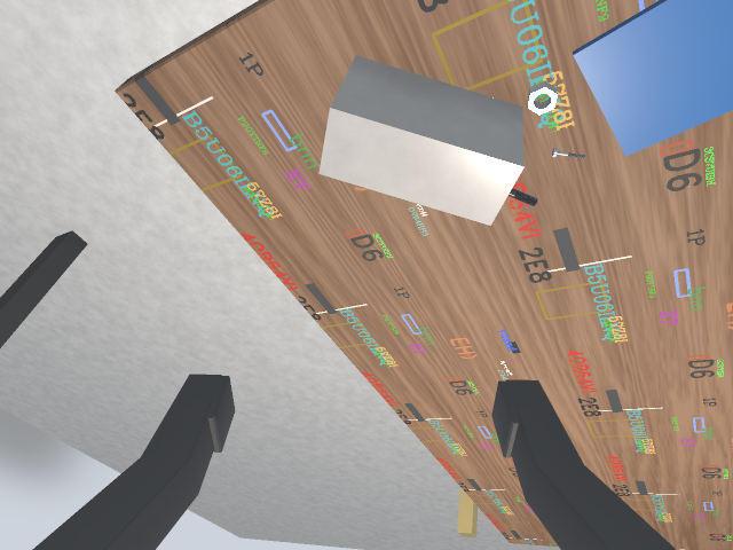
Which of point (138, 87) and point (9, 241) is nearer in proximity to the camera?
point (138, 87)

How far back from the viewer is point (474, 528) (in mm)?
2235

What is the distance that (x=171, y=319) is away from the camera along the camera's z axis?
2313 mm

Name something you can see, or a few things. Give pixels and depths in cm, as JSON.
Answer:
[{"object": "bolt", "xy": [522, 197], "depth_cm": 42.4}, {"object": "nut", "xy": [542, 89], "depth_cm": 35.1}, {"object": "tile", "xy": [662, 70], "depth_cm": 33.0}, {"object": "block", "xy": [424, 141], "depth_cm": 32.2}]

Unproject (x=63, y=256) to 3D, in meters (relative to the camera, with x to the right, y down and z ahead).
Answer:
(-1.194, -0.074, 1.899)

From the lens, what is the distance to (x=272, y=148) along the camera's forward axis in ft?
1.480

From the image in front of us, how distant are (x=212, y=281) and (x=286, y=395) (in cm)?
94.2

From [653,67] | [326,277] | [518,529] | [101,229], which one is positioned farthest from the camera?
[101,229]

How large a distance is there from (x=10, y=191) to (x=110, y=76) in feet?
2.716

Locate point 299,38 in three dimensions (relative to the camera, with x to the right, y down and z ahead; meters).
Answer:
(-0.051, -0.181, 0.370)

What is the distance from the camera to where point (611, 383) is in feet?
2.019

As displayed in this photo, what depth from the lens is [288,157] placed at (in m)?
0.455

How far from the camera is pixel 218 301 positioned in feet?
6.964

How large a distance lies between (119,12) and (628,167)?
1328mm

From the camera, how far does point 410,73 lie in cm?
37.0

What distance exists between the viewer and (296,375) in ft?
8.123

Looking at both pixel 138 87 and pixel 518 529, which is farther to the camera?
pixel 518 529

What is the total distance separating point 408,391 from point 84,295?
2121mm
